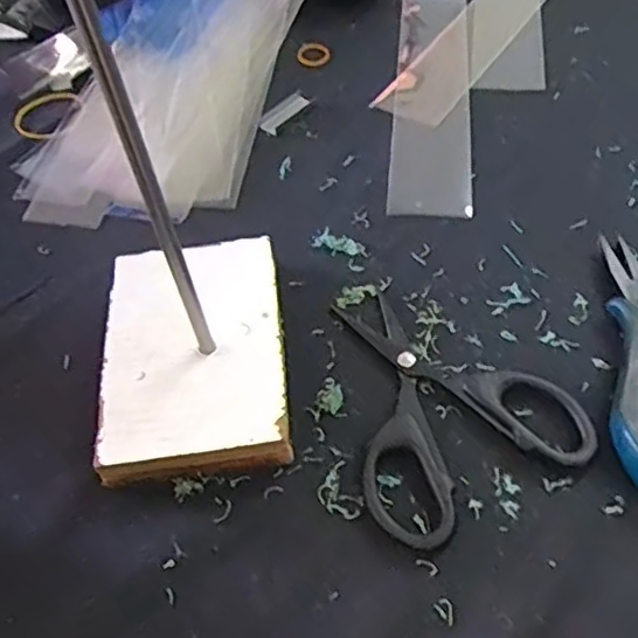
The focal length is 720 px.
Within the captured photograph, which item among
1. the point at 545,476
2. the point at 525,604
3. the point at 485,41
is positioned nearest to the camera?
the point at 525,604

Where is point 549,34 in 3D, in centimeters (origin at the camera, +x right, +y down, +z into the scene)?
(14.1, -17.3, 43.7)

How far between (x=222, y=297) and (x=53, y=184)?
13.6 cm

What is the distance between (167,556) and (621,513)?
0.156 m

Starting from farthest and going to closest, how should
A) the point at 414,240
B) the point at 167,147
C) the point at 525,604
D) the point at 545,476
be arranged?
the point at 167,147 → the point at 414,240 → the point at 545,476 → the point at 525,604

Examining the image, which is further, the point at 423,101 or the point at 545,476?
the point at 423,101

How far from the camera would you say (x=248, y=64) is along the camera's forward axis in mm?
421

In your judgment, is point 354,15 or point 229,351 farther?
point 354,15

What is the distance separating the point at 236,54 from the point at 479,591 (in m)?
0.326

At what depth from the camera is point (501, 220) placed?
343 mm

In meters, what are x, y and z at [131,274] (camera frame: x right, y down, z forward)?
(-0.080, -0.019, 0.306)

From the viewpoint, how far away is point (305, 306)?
31.2 cm

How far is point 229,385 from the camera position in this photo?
0.271m

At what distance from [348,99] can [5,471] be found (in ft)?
0.838

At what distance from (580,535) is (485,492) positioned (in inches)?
1.32

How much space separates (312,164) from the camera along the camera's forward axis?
37.0 centimetres

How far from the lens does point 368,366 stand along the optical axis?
29.4cm

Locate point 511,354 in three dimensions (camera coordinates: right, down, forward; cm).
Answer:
(7.8, 1.4, 29.6)

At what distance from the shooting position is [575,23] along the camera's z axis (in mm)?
442

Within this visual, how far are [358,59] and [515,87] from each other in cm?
9.2

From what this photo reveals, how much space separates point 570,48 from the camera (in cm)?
42.6

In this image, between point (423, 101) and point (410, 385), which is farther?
point (423, 101)

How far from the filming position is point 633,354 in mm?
283
